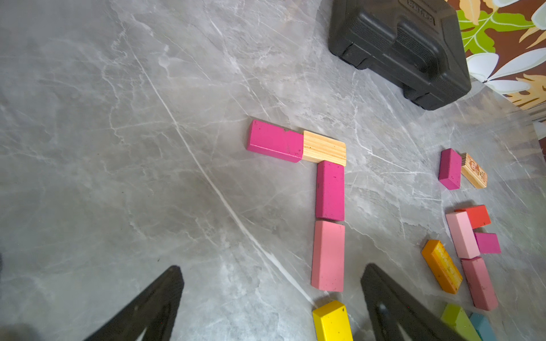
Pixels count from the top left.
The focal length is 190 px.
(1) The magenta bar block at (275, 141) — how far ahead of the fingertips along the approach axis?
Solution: ~13.0 cm
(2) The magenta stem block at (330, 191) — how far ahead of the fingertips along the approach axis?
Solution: ~11.7 cm
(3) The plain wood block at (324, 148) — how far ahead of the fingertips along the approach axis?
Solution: ~14.8 cm
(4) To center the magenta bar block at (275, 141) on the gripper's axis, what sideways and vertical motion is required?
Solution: right 0.4 cm; up 2.1 cm
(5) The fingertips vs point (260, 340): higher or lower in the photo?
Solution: higher
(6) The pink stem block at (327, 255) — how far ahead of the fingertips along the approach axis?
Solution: ~7.3 cm
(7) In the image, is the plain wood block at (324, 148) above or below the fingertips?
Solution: above
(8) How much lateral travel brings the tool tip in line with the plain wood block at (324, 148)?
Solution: right 6.2 cm
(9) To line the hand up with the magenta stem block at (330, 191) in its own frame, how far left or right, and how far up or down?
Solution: right 6.5 cm; down 2.9 cm
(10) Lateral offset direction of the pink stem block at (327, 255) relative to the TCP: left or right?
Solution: right
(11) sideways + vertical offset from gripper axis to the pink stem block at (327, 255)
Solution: right 5.6 cm; down 7.2 cm
